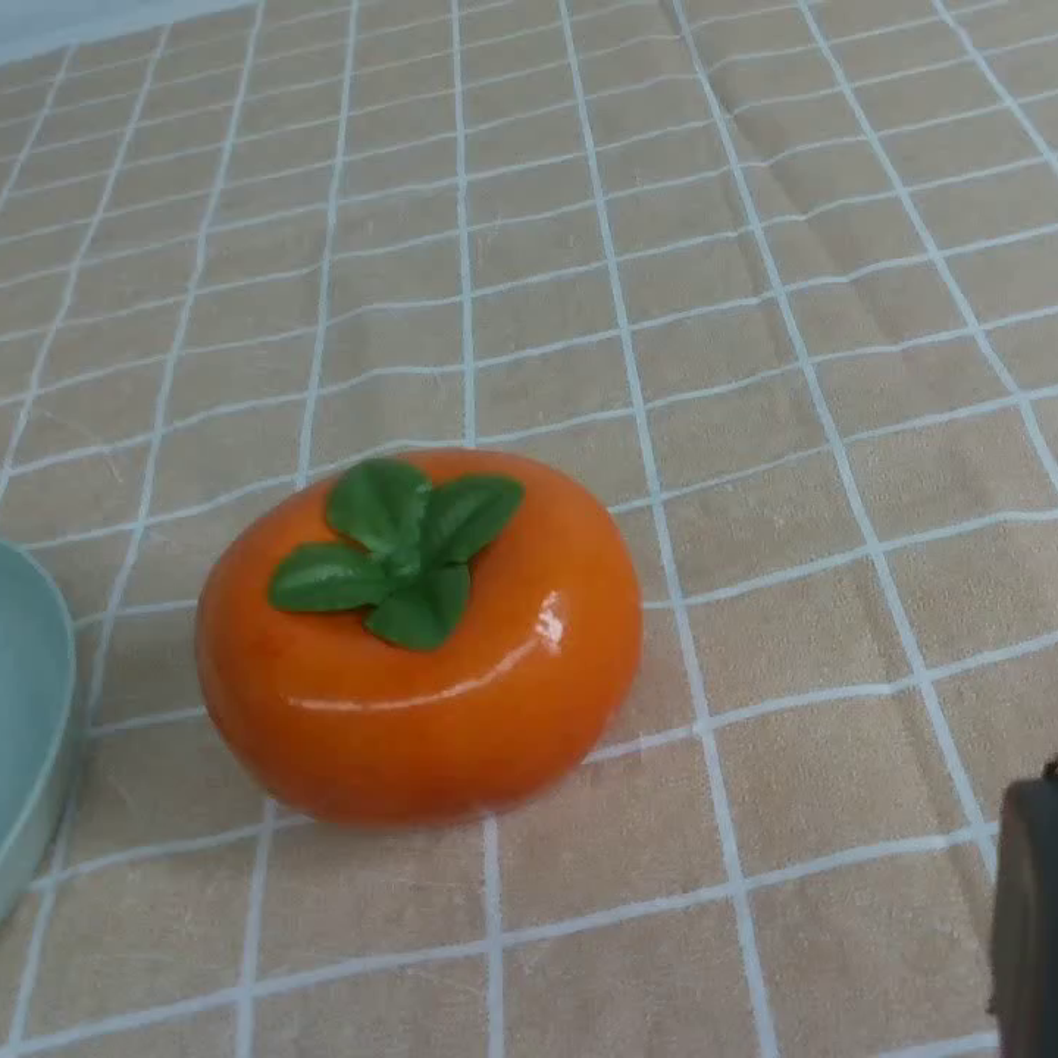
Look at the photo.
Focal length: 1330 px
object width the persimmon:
8.7 centimeters.
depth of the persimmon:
24.8 centimeters.
